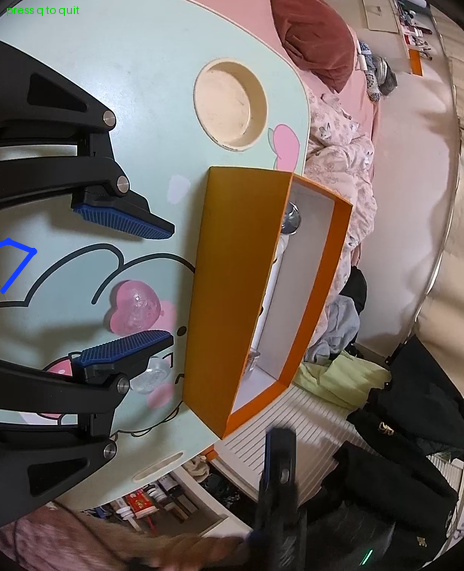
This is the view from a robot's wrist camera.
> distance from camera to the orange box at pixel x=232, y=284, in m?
The depth is 0.157 m.
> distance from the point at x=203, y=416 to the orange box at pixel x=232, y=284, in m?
I'd say 0.149 m.
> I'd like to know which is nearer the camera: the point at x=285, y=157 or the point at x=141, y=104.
The point at x=141, y=104 is closer.
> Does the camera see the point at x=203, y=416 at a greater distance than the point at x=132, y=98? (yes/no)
yes
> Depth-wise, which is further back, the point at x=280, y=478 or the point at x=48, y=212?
I think the point at x=280, y=478.
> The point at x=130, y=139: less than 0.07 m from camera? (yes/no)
no
